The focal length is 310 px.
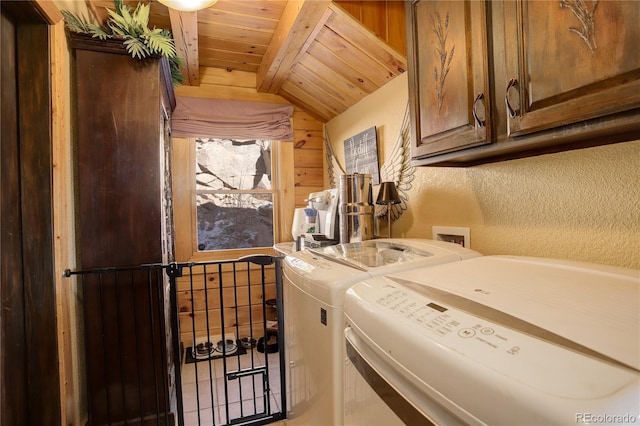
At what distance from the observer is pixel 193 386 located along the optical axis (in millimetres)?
2307

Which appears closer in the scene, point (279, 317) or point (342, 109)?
point (279, 317)

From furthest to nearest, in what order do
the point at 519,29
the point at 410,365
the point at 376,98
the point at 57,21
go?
the point at 376,98 → the point at 57,21 → the point at 519,29 → the point at 410,365

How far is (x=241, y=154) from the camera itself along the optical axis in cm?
320

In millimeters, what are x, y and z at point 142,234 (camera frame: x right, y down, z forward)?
(-952, 115, 1683)

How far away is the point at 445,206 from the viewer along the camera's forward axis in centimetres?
164

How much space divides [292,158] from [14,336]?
2.41 metres

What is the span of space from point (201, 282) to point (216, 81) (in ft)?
6.16

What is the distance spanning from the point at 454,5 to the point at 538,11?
339 mm

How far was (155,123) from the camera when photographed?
171 centimetres

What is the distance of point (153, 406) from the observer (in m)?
1.72

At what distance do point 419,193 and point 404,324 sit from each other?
134 centimetres

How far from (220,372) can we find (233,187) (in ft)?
5.44

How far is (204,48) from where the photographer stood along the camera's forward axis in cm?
255

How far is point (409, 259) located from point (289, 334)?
646mm

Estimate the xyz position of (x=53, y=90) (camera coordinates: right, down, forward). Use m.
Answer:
(-1.12, -0.52, 1.32)

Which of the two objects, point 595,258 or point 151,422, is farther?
point 151,422

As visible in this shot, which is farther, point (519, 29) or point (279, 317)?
point (279, 317)

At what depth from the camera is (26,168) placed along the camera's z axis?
126cm

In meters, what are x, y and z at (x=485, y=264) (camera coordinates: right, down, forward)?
(0.53, 0.16, 1.00)

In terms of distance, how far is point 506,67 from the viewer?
36.9 inches

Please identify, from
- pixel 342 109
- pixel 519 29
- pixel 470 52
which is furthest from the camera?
pixel 342 109

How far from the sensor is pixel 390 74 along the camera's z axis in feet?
6.61
